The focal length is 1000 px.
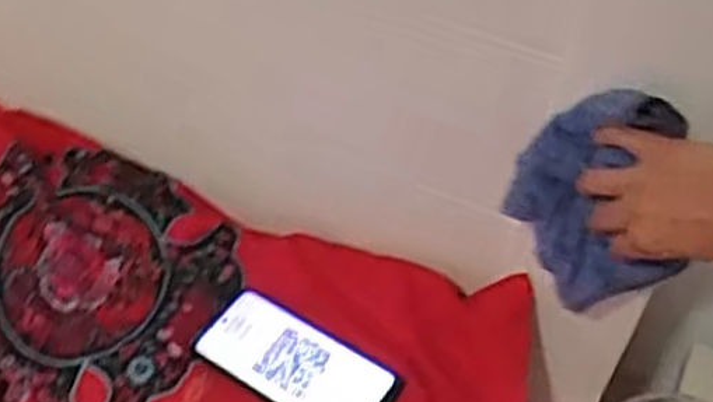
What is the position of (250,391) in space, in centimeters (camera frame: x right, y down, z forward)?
(-8.4, 15.0, 78.5)

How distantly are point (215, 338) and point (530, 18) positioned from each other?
14.98 inches

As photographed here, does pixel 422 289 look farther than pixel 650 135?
Yes

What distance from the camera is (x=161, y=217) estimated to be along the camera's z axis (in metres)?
0.898

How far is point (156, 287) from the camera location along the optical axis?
2.880 feet

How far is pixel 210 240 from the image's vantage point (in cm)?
88.5

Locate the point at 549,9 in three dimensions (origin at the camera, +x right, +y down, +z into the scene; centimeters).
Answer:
(16.0, -16.0, 84.4)

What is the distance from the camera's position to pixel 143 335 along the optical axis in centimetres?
83.8

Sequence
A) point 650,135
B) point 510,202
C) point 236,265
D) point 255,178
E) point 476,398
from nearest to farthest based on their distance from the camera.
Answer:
1. point 650,135
2. point 510,202
3. point 476,398
4. point 236,265
5. point 255,178

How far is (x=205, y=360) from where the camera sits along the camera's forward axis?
2.647ft

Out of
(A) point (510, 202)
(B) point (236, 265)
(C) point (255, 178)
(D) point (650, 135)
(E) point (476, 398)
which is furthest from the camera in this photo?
(C) point (255, 178)

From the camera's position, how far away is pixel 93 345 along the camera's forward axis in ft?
2.699

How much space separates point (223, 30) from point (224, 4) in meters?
0.030

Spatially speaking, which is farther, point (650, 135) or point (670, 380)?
point (670, 380)

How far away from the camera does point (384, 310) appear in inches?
32.38

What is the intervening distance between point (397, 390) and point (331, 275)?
4.72 inches

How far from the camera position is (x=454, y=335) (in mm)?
785

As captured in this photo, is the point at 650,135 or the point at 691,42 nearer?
the point at 650,135

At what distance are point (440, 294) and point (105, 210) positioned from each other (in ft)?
1.016

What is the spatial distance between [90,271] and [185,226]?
0.092m

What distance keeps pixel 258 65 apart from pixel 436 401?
53.9cm

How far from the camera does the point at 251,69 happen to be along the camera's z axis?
3.919 feet

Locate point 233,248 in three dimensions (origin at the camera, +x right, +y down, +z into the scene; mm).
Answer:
(-108, 42, 871)
